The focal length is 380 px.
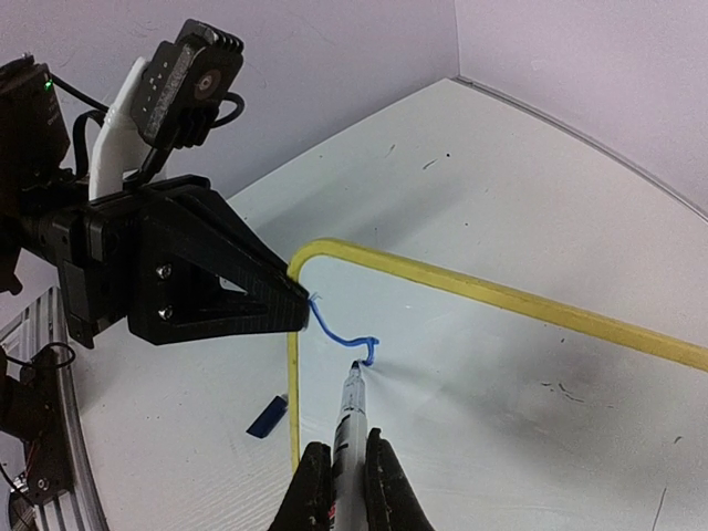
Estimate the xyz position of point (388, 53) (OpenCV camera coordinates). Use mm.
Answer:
(65, -322, 516)

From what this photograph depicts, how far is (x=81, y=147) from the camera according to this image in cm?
16.2

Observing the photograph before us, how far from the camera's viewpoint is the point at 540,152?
429mm

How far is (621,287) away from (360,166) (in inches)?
13.26

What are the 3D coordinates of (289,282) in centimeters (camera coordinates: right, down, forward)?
(-2.3, 0.7, 15.5)

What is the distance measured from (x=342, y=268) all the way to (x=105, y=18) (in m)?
0.401

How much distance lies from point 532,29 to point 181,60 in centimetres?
50.9

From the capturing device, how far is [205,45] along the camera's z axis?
0.124 metres

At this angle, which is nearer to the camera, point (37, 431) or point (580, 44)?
point (37, 431)

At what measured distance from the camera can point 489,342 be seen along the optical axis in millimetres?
119

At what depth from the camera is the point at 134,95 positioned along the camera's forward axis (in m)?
0.136

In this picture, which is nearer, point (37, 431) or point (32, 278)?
point (37, 431)

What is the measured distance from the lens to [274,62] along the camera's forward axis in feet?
1.439

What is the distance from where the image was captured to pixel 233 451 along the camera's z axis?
0.291 meters

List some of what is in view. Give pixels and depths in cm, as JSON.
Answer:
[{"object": "marker", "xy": [351, 413], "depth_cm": 11.3}, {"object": "small blue cap", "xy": [267, 416], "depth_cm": 30.3}]

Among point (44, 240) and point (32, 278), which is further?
point (32, 278)

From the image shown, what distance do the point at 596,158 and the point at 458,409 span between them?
1.415 ft

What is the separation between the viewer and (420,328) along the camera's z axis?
13.2 cm
